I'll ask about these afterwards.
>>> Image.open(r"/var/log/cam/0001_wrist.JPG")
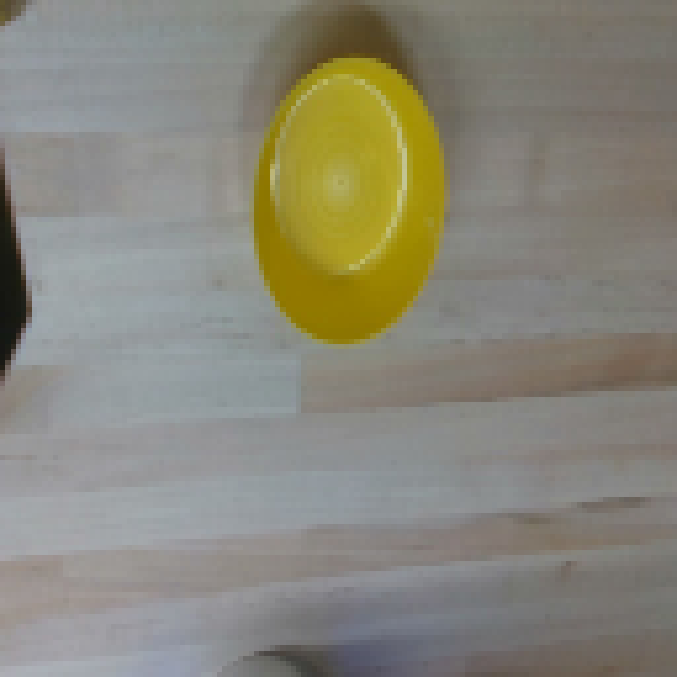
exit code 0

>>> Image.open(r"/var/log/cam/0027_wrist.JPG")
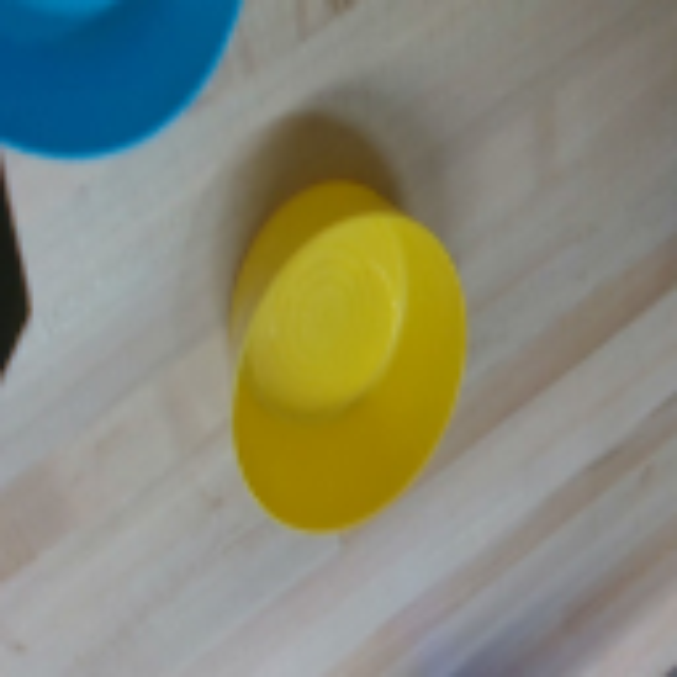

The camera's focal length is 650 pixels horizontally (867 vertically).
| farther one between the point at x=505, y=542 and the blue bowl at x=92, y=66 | the point at x=505, y=542 |
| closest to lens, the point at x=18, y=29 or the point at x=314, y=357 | the point at x=18, y=29 |
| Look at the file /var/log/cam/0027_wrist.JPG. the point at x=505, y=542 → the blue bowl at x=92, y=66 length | 35.5 centimetres |
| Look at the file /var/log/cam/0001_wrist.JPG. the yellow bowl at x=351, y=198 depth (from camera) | 41.0 centimetres |
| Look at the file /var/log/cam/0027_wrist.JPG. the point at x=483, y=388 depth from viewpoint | 38.8 centimetres |
